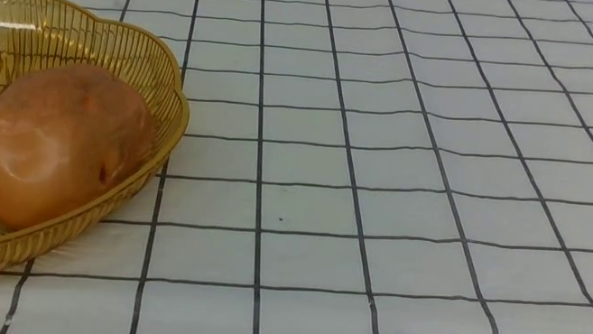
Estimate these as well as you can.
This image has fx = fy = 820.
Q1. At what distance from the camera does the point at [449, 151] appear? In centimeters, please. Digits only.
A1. 46.3

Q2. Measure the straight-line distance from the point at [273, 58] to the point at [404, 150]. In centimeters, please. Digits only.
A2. 12.6

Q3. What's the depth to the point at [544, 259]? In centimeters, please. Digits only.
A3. 38.9

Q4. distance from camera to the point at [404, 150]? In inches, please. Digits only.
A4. 18.1

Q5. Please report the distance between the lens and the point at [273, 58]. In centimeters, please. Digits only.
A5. 54.0

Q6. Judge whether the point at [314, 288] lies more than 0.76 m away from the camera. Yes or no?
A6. no

